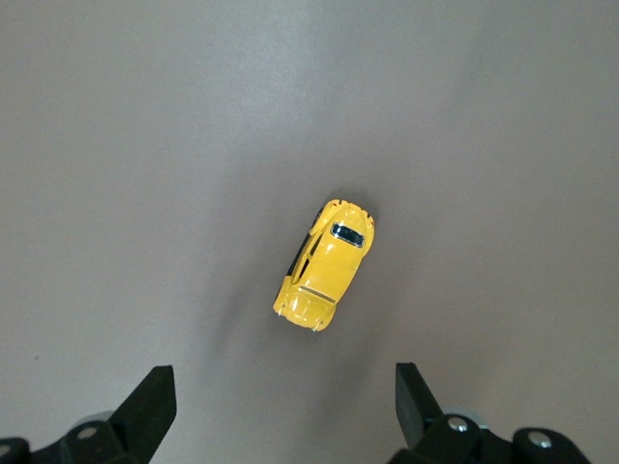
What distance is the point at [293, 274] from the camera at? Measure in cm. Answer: The point at [293, 274] sits 31cm from the camera.
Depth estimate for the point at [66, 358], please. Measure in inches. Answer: The point at [66, 358] has a depth from the camera of 13in.
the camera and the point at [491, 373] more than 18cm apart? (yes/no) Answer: yes
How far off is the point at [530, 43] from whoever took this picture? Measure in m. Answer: Looking through the camera, the point at [530, 43] is about 0.29m away.
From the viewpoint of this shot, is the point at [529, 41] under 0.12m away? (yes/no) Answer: no
